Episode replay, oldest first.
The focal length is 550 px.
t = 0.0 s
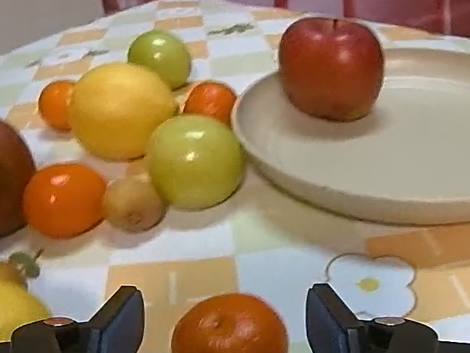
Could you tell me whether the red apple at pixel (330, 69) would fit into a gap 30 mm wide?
no
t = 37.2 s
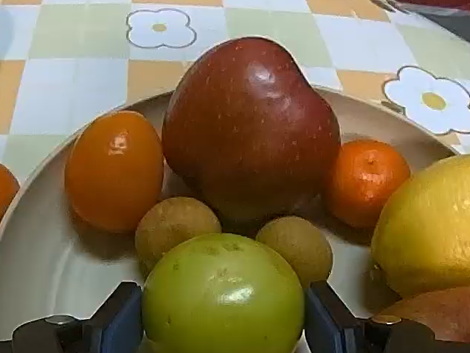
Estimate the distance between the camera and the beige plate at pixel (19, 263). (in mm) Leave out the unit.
175
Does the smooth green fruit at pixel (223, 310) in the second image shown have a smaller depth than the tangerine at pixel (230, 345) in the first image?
yes
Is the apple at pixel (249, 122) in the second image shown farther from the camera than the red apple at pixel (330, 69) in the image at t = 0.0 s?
no
